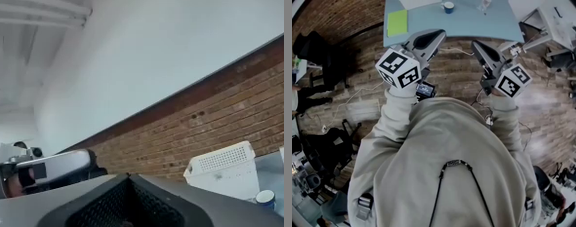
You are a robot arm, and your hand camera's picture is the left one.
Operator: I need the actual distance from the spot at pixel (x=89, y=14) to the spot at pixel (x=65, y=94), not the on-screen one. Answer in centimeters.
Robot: About 128.5 cm apart.
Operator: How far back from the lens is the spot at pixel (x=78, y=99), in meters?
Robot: About 1.936 m from the camera.
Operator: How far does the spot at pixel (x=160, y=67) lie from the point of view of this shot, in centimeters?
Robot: Roughly 109.0 cm.
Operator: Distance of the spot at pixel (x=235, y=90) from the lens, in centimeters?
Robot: The camera is 90.6 cm from the spot at pixel (x=235, y=90).
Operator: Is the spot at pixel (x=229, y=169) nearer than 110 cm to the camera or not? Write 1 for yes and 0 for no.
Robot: 1
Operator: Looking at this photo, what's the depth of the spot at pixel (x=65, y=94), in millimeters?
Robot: Looks like 2163 mm.
